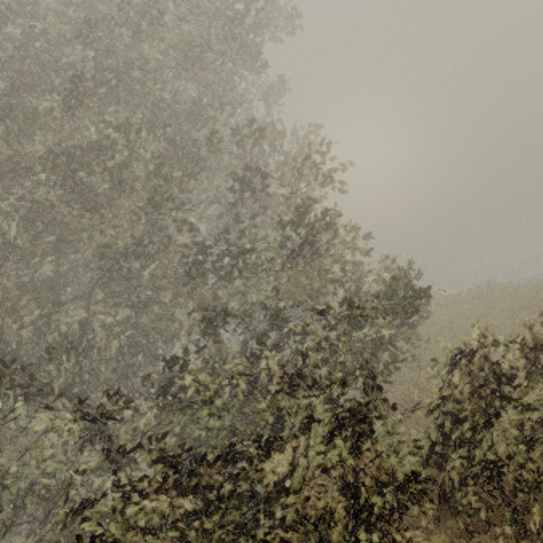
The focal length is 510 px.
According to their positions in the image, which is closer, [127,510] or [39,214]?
[127,510]

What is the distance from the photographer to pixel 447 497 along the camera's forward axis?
9236mm

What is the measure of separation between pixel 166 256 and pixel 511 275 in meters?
22.4

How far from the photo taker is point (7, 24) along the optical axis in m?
8.16

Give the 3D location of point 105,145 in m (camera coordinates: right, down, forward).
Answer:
(-2.45, -1.93, 7.84)

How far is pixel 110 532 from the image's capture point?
4.86 metres

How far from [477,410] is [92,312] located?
7.58 m

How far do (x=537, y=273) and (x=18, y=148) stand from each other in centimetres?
2527

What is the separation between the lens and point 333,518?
242 inches

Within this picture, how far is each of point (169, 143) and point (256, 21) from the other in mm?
4294

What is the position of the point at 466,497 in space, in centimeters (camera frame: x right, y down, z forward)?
(349, 394, 927)

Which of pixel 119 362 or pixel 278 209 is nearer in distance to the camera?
pixel 119 362

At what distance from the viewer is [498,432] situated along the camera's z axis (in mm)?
7480

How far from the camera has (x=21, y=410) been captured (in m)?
7.55

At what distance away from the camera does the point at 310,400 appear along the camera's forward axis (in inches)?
232

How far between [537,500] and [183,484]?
6549 millimetres

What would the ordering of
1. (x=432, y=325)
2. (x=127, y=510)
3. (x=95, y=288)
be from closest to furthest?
(x=127, y=510) < (x=95, y=288) < (x=432, y=325)

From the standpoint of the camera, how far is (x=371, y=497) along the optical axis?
5.63 metres

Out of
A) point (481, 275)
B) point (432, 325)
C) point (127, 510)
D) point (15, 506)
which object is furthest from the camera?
point (481, 275)

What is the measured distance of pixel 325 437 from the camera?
19.6 feet

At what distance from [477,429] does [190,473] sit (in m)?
5.22

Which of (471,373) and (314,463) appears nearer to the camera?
(314,463)
